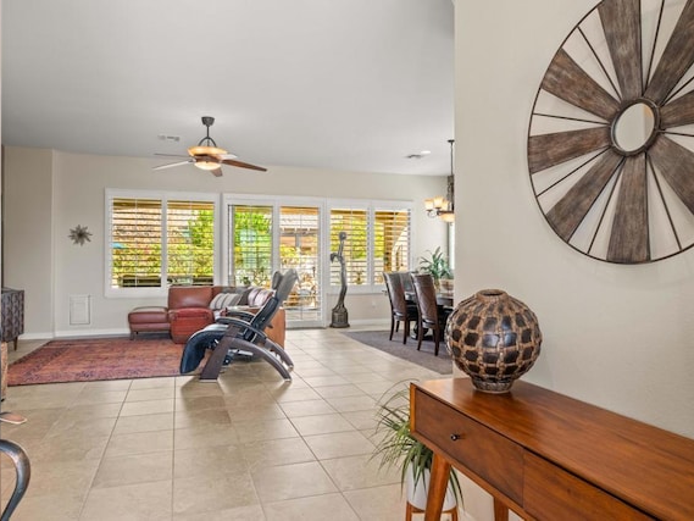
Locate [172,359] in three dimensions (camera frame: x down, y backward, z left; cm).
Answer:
(124, -563, 218)

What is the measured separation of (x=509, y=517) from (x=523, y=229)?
45.9 inches

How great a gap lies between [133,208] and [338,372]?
190 inches

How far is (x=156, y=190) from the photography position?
25.3ft

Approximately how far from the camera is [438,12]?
10.7 feet

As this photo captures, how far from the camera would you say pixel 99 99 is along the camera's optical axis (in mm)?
4871

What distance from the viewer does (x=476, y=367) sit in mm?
1500

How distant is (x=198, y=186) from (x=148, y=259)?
5.00 feet

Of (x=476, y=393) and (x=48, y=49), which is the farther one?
(x=48, y=49)

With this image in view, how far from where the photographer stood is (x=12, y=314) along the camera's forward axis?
594cm

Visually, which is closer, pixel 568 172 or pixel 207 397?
pixel 568 172

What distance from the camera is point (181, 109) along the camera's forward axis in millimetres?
5181

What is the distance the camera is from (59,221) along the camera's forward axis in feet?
23.8

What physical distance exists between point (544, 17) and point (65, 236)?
7717 mm

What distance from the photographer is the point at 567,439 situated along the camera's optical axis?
3.89 ft

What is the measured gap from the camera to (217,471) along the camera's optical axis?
265 centimetres

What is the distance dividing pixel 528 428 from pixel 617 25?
1.26 m

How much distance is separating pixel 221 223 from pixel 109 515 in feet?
20.5

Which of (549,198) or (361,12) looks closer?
(549,198)

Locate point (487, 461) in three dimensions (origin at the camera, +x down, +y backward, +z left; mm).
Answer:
(569, -1301, -396)

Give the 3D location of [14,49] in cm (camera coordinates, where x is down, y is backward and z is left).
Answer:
(-174, -367, 274)

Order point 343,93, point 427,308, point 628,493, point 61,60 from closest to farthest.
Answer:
point 628,493 < point 61,60 < point 343,93 < point 427,308

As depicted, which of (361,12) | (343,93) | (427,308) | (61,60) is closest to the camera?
(361,12)
